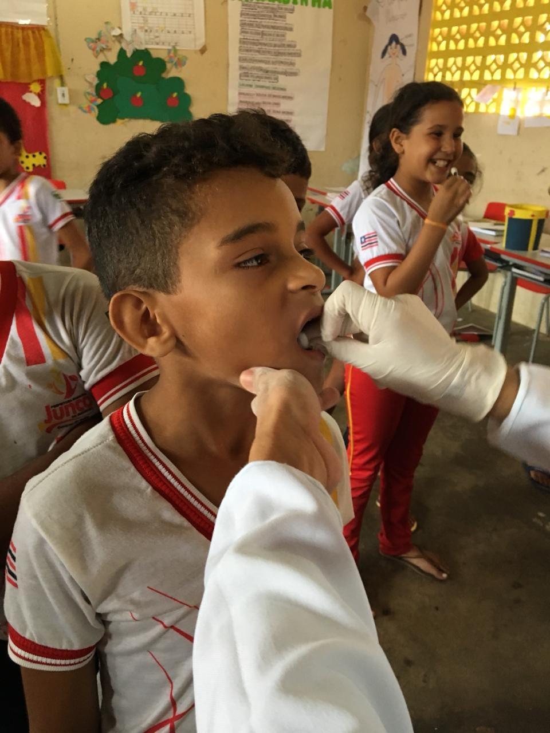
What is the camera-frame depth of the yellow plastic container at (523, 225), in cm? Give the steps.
Edges: (525, 204), (525, 252)
Real span parallel to the image plane ≈ 23.4 cm
Span in pixels = 252 - 204 = 48 px
Focal length ≈ 560 px
Distance from the camera = focal length * real span / span in pixels = 560 * 23.4 / 48 = 273.0 cm
